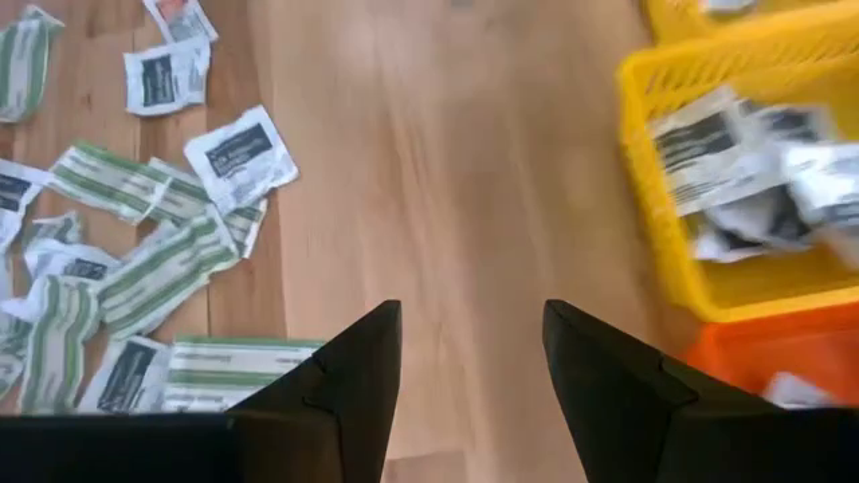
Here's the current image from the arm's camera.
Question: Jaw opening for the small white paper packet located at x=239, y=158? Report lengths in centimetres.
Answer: 5.2

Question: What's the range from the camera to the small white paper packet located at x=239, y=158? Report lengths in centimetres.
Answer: 25.5

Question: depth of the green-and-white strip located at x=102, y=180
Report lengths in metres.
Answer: 0.264

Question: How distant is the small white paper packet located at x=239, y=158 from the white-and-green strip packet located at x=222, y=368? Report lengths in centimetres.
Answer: 11.9

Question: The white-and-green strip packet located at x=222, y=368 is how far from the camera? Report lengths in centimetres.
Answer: 22.3

